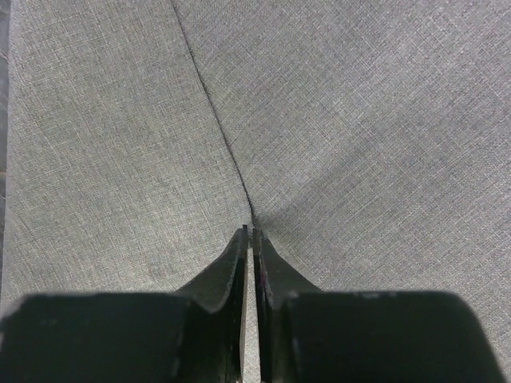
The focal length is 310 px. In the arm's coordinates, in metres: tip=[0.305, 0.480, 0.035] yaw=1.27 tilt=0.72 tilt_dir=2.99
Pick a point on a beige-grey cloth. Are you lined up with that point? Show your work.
Beige-grey cloth: pixel (361, 112)
Where the gripper would land if lowered straight down: (254, 227)
Error right in the picture ≈ 0.051 m
Error up in the picture ≈ 0.058 m
Picture right, in the arm's axes = (cos(yaw), sin(yaw)) = (cos(1.27), sin(1.27)) = (0.296, 0.955)
Picture up, in the arm's axes = (-sin(yaw), cos(yaw)) = (-0.955, 0.296)
Move = error right × picture right + error up × picture up = 0.051 × (0.296, 0.955) + 0.058 × (-0.955, 0.296) = (-0.040, 0.066) m
Target = tip + move = (0.305, 0.480) + (-0.040, 0.066) = (0.265, 0.546) m
Distance to move = √((-0.040)² + 0.066²) = 0.077 m
Lined up (within 0.02 m)? 0.077 ≥ 0.02, so no
